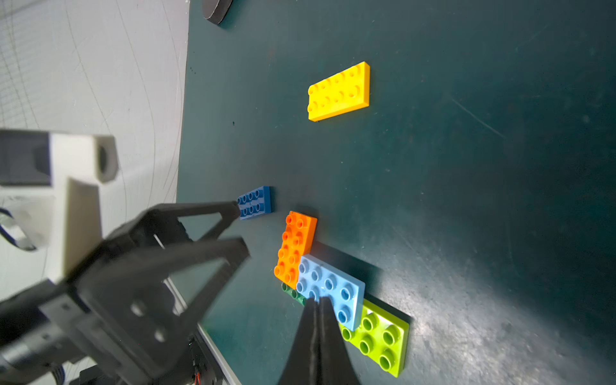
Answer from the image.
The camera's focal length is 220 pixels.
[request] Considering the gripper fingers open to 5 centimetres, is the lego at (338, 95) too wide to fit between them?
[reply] No.
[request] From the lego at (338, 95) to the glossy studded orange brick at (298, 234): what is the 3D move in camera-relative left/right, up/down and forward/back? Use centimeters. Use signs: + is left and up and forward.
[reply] (+3.7, -11.9, +1.3)
